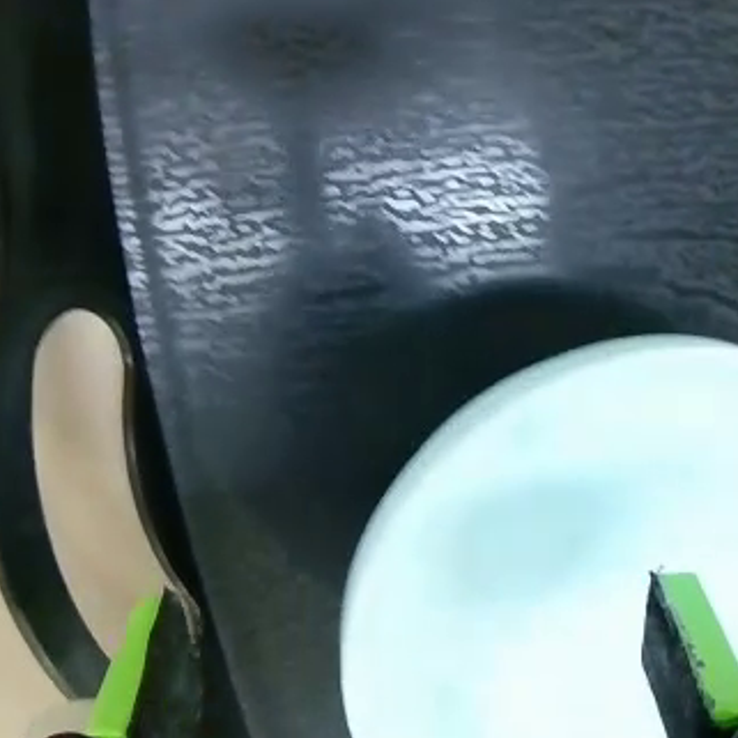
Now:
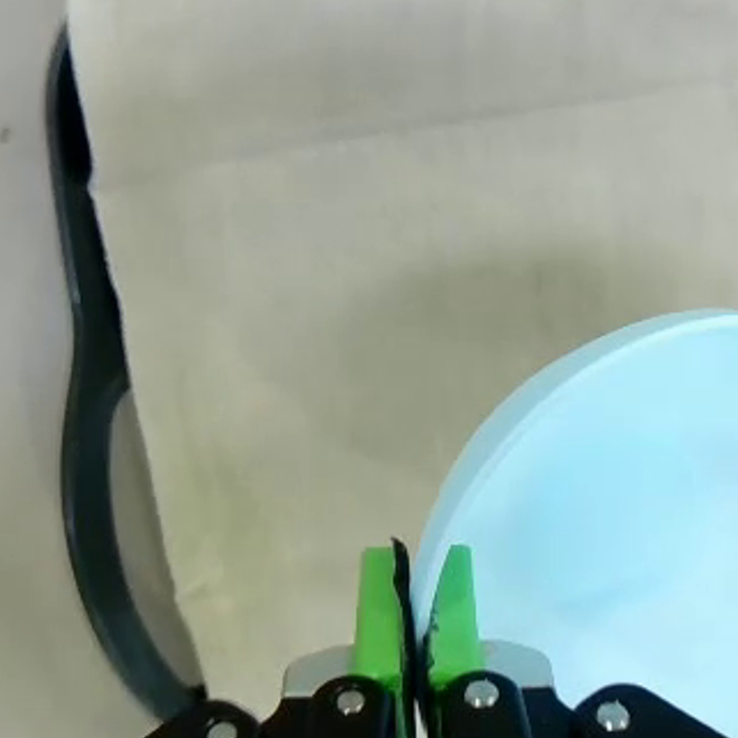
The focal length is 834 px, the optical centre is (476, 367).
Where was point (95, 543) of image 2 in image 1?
[15, 520]
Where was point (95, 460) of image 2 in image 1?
[13, 411]
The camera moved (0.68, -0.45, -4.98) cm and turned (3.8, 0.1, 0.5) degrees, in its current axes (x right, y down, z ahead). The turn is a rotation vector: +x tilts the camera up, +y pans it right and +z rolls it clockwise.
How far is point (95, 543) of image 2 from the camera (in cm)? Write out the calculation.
In image 1: (15, 520)
Lens distortion: too large to triangulate
Depth ≈ 18.1 cm
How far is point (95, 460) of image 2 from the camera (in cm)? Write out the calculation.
In image 1: (13, 411)
Lens distortion: too large to triangulate
Depth ≈ 18.3 cm
